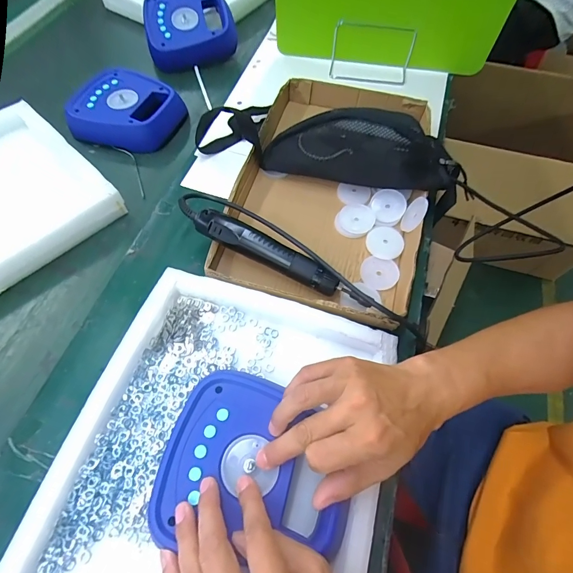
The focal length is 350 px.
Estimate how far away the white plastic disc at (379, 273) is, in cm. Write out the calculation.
Endpoints: (360, 273), (399, 273)
True size ~ 5.4 cm
Size in pixels = 399 - 360 = 39 px
Depth = focal length * true size / size in pixels = 350 * 5.4 / 39 = 48.5 cm
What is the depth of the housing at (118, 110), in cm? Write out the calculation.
Endpoints: (70, 97), (183, 123)
True size ~ 20.1 cm
Size in pixels = sqrt((183 - 70)**2 + (123 - 97)**2) = 116 px
Depth = focal length * true size / size in pixels = 350 * 20.1 / 116 = 60.6 cm
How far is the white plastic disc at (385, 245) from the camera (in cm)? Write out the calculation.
Endpoints: (365, 243), (404, 243)
True size ~ 5.5 cm
Size in pixels = 404 - 365 = 39 px
Depth = focal length * true size / size in pixels = 350 * 5.5 / 39 = 49.4 cm
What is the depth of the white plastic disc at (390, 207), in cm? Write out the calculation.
Endpoints: (369, 204), (407, 204)
True size ~ 5.6 cm
Size in pixels = 407 - 369 = 38 px
Depth = focal length * true size / size in pixels = 350 * 5.6 / 38 = 51.6 cm
